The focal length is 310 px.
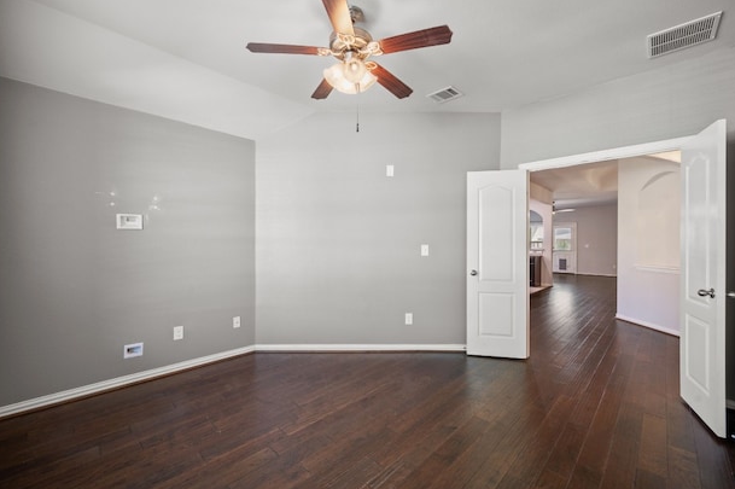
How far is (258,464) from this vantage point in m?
1.79

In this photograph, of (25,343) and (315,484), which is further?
(25,343)

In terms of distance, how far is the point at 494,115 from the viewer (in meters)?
3.61

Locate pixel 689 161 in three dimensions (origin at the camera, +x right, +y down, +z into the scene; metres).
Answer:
(2.55, -0.66, 2.43)

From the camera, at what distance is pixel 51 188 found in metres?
2.45

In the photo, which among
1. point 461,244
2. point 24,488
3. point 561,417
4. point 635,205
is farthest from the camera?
point 635,205

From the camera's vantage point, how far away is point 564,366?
127 inches

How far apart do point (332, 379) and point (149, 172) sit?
8.72ft

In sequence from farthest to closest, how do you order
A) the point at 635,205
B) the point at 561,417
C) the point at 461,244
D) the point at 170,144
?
1. the point at 635,205
2. the point at 461,244
3. the point at 170,144
4. the point at 561,417

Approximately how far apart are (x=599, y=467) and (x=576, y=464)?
0.12m

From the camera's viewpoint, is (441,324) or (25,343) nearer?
(25,343)

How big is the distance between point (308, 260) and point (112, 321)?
1.90 m

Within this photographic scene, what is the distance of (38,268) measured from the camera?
2.39m

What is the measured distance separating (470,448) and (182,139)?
3.69 meters

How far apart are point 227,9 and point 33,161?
1958mm

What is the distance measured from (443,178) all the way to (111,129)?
3.34m

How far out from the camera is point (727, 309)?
7.81 ft

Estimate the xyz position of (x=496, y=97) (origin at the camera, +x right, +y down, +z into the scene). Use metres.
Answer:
(1.36, -1.55, 3.23)

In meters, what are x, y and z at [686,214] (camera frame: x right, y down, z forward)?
(2.56, -0.24, 2.47)

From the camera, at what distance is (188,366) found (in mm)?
3167

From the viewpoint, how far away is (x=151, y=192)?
9.68ft

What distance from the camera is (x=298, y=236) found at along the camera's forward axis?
366 centimetres

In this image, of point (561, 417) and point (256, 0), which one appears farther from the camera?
point (561, 417)
